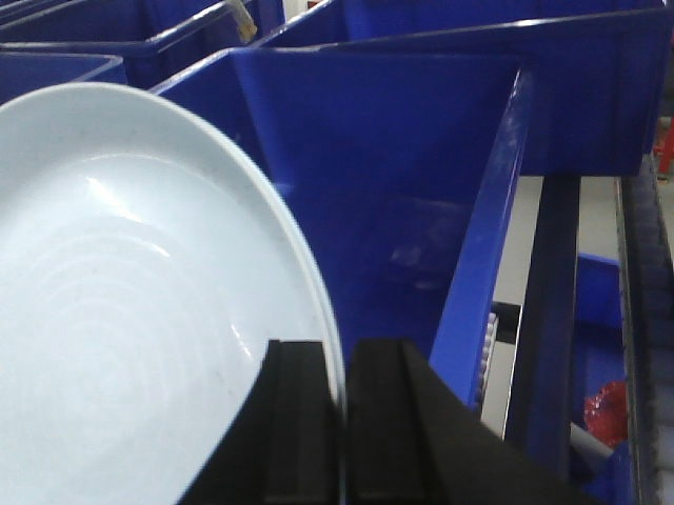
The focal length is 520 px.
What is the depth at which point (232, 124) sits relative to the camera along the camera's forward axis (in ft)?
2.079

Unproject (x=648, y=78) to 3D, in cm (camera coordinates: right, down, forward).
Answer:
(30.5, -15.3, 51.3)

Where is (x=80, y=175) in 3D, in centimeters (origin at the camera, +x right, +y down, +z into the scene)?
(-8.1, -1.9, 16.7)

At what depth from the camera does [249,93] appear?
0.636m

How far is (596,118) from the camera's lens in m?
0.551

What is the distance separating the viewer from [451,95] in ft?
1.783

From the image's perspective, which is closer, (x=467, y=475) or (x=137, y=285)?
(x=467, y=475)

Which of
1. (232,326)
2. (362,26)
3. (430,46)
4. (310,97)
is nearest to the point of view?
(232,326)

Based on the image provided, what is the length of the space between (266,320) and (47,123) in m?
0.090

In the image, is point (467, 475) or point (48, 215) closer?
point (467, 475)

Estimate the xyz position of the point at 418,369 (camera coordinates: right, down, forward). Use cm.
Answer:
(1.6, 2.6, 10.2)

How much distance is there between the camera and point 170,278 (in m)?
0.161

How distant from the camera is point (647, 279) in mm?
498

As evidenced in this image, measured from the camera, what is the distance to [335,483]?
0.078 m

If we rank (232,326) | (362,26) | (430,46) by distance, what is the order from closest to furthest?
(232,326) → (430,46) → (362,26)

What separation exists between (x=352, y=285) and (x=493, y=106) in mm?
233

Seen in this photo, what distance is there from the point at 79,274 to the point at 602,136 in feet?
1.809

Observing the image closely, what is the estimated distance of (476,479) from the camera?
0.227 ft

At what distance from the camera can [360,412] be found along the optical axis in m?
0.092

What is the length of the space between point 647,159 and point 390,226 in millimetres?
339

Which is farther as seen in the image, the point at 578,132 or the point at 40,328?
the point at 578,132

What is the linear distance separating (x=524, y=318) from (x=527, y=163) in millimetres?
234

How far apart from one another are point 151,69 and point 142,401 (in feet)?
2.019
